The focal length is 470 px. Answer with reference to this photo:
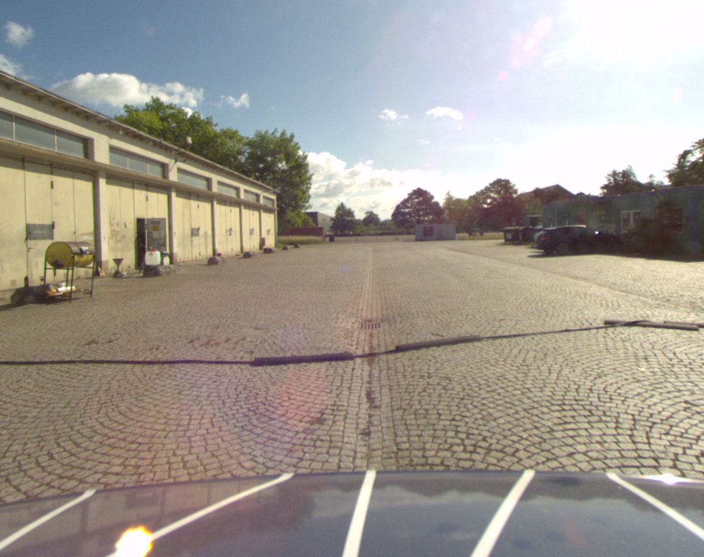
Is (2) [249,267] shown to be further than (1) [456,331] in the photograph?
Yes

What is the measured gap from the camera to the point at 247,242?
35.8 metres

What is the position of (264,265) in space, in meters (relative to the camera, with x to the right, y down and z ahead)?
(-4.19, -0.74, 23.05)

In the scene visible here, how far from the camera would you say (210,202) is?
91.5ft

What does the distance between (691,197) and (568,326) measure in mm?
16575

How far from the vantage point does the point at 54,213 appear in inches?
575

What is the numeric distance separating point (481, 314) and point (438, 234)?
63.7m

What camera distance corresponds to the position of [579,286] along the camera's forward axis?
1289cm

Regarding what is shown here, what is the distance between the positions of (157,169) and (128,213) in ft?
11.6

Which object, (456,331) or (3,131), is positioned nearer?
(456,331)

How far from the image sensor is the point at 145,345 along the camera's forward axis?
730cm

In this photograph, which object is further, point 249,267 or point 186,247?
point 186,247

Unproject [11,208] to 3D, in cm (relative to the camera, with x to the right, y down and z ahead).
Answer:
(-913, -191, 1289)

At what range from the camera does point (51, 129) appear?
14.2m

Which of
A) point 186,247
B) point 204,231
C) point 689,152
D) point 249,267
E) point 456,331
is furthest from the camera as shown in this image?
point 689,152

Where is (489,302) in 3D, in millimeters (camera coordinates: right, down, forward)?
(3076, 507, 10409)

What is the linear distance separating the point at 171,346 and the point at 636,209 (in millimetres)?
23983

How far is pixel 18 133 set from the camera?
42.8 ft

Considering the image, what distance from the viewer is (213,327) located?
8.67 metres

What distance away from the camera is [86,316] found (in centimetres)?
972

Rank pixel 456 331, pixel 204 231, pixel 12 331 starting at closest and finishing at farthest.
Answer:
pixel 456 331 → pixel 12 331 → pixel 204 231

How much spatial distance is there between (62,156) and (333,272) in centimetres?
1007

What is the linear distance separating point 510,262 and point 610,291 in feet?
32.4
